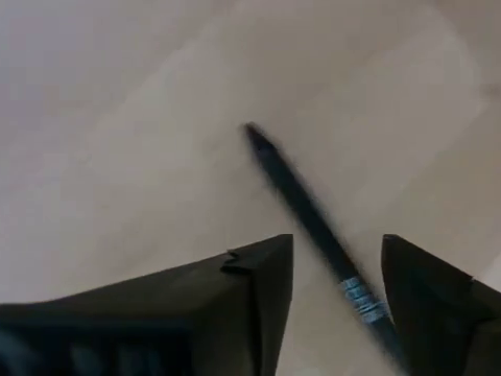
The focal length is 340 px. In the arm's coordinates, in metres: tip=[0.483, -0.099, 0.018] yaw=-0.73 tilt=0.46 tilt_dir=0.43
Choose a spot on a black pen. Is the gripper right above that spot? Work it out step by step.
Black pen: pixel (371, 308)
Going straight down, the gripper lands at: (314, 245)
Offset right in the picture ≈ 0.023 m
Offset up in the picture ≈ -0.024 m
Picture right, in the arm's axes = (cos(yaw), sin(yaw)) = (cos(-0.73), sin(-0.73)) = (0.745, -0.667)
Picture up, in the arm's axes = (-sin(yaw), cos(yaw)) = (0.667, 0.745)
Move = offset right × picture right + offset up × picture up = 0.023 × (0.745, -0.667) + (-0.024) × (0.667, 0.745) = (0.001, -0.033) m
New position = tip + move = (0.483, -0.099) + (0.001, -0.033) = (0.484, -0.132) m
Length of the move = √(0.001² + (-0.033)²) = 0.033 m
Lined up (within 0.02 m)? 0.033 ≥ 0.02, so no
